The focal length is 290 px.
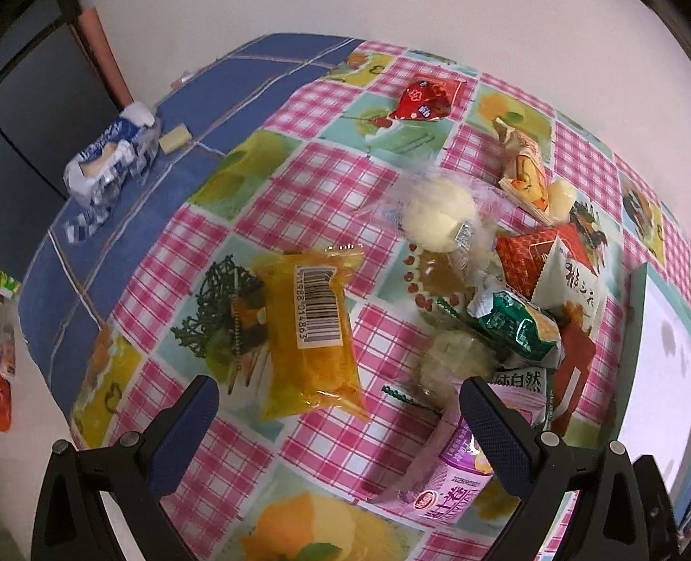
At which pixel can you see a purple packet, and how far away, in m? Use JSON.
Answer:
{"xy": [450, 486], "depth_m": 0.111}

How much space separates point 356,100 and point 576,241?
10.96 inches

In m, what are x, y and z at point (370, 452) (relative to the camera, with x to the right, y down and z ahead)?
(0.017, 0.108, 0.155)

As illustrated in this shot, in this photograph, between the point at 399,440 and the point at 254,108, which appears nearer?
the point at 399,440

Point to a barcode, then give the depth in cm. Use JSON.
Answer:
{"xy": [313, 335], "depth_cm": 14.2}

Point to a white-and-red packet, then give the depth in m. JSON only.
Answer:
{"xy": [566, 280], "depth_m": 0.166}

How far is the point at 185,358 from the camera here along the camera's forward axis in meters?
0.178

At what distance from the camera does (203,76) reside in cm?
35.2

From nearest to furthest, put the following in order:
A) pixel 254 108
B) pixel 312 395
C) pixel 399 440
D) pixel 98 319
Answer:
1. pixel 312 395
2. pixel 399 440
3. pixel 98 319
4. pixel 254 108

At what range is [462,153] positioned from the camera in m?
0.251

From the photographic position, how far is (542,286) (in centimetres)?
17.5

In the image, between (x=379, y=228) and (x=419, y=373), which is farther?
(x=379, y=228)

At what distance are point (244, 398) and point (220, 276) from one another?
93 millimetres

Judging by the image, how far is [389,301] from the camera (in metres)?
0.194

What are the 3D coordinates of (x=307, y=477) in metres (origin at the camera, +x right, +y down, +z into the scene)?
(-0.023, 0.124, 0.149)

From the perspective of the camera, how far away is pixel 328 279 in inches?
6.03

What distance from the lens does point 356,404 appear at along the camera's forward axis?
0.539ft

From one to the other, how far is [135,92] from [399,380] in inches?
56.59

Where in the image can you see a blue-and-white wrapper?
(107,159)

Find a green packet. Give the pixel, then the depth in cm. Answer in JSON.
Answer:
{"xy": [517, 324], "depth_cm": 13.8}

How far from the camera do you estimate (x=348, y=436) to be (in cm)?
16.0

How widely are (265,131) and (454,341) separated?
0.267 m
